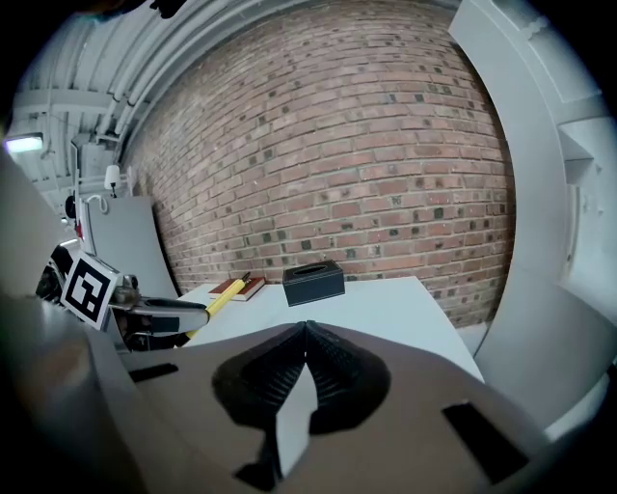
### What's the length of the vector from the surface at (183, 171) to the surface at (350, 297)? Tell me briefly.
~1138 mm

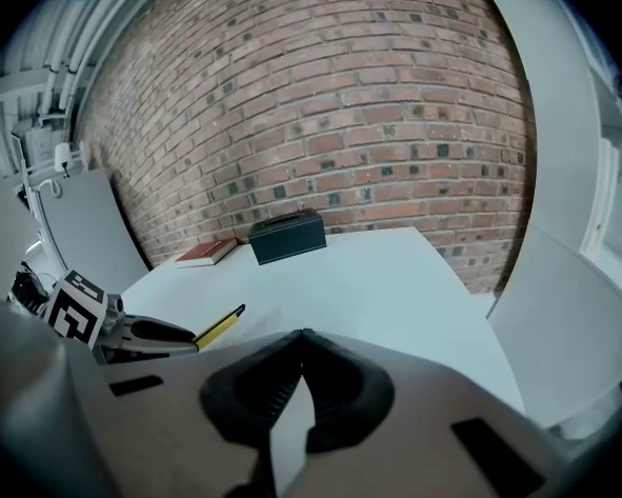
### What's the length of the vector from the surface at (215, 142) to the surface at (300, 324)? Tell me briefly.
~630 mm

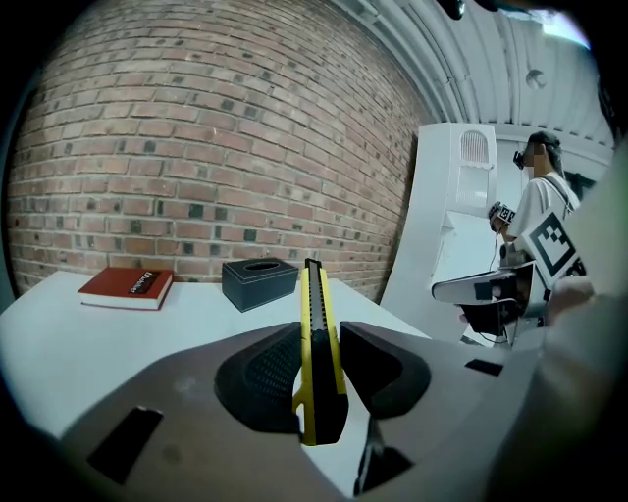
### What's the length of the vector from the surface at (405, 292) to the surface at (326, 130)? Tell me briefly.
~997 mm

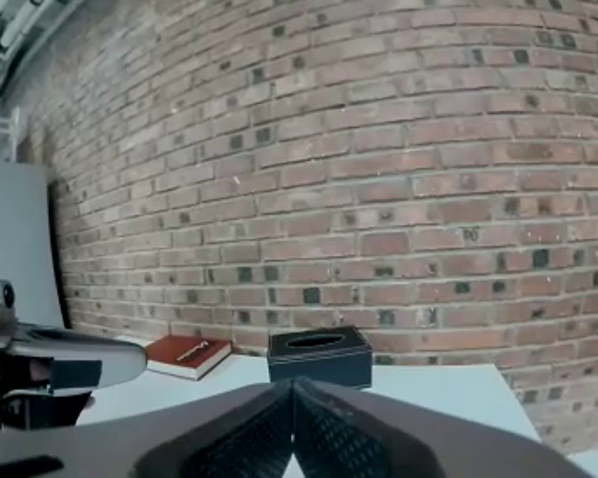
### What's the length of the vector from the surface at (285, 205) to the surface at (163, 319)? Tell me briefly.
~550 mm

